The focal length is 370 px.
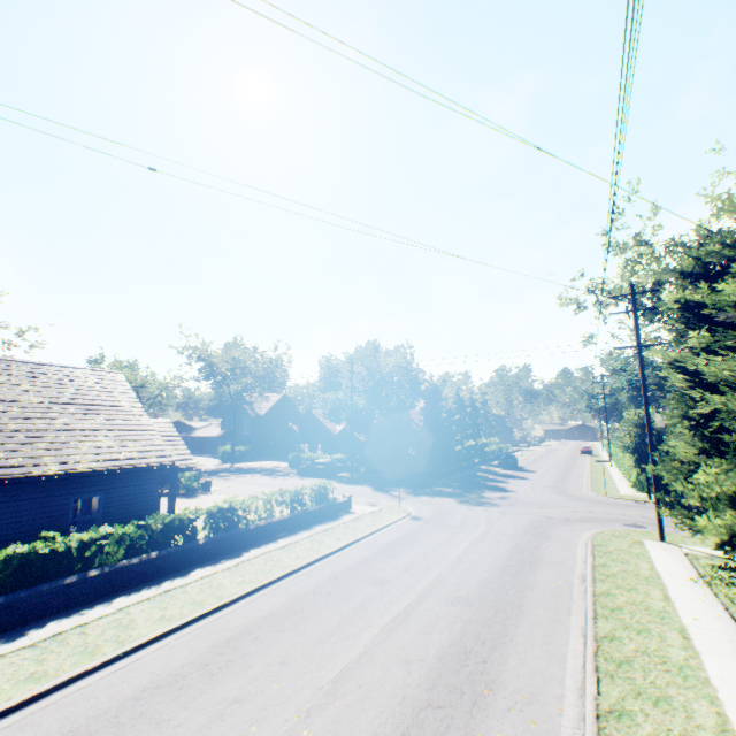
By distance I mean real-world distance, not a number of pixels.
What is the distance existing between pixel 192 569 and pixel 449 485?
23.1m

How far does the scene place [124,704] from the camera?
6.70m

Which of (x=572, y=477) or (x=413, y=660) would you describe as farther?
(x=572, y=477)

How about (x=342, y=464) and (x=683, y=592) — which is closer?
(x=683, y=592)

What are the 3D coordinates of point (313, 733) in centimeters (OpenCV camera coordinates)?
(-90, 601, 605)

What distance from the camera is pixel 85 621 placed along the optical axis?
937 centimetres

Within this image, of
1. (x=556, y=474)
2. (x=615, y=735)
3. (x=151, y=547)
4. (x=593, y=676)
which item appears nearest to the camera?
(x=615, y=735)

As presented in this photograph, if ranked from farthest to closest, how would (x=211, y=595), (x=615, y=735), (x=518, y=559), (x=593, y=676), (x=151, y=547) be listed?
1. (x=518, y=559)
2. (x=151, y=547)
3. (x=211, y=595)
4. (x=593, y=676)
5. (x=615, y=735)

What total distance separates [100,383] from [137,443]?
4318 mm

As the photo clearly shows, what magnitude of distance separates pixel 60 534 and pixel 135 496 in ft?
13.1

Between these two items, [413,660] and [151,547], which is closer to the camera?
[413,660]

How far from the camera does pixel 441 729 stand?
6129 millimetres

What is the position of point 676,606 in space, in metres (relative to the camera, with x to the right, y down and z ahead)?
(8.50, 6.57, 10.13)

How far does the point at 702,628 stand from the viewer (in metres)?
9.03

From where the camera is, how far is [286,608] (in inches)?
402

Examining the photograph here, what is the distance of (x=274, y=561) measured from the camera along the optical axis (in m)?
13.5

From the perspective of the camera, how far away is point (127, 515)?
14.3 metres

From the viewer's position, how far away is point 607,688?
6.95 m

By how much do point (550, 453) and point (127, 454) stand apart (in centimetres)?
7248

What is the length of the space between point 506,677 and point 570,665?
157 centimetres

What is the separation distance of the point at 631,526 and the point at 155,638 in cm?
2098

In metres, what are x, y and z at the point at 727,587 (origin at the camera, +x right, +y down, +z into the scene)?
(11.05, 6.73, 11.31)

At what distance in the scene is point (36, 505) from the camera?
12.0 m
